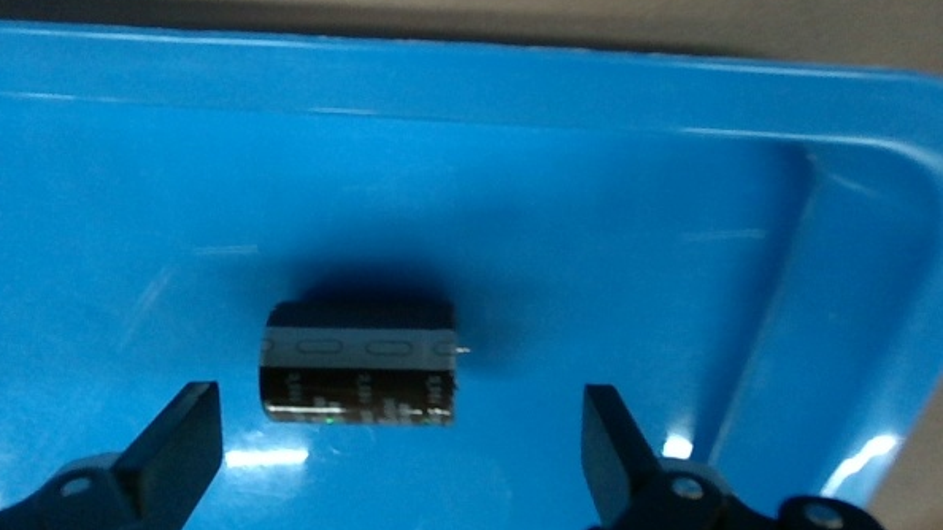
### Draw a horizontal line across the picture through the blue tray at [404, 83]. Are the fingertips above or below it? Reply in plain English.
In the picture, the fingertips are below the blue tray at [404, 83].

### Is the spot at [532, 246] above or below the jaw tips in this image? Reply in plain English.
The spot at [532, 246] appears above the jaw tips in the image.

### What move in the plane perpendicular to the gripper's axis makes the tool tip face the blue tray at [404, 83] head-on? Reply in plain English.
0.4cm right and 8.5cm up.

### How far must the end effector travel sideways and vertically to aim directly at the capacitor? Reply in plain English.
Just 0.8cm left and 2.2cm up.

